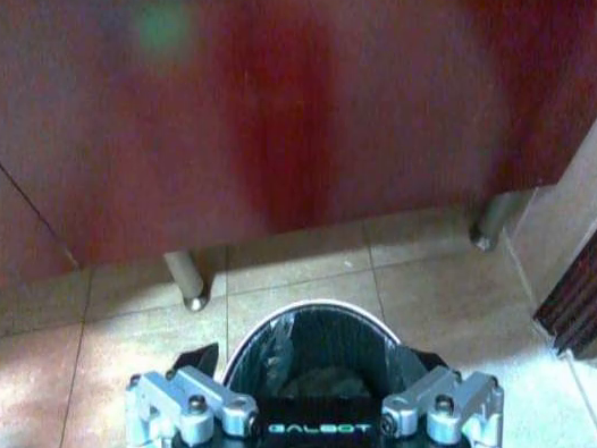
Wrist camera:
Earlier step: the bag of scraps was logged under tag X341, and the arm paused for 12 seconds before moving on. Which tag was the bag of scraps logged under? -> X341
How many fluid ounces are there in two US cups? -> 16 fluid ounces
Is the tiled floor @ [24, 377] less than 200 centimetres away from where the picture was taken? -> yes
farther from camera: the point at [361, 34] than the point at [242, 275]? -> no
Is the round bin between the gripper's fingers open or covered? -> Open at the top
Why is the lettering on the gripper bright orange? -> The lettering isn't orange; it is a pale greenish-blue.
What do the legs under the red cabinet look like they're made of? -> They look like they are made of shiny metal.
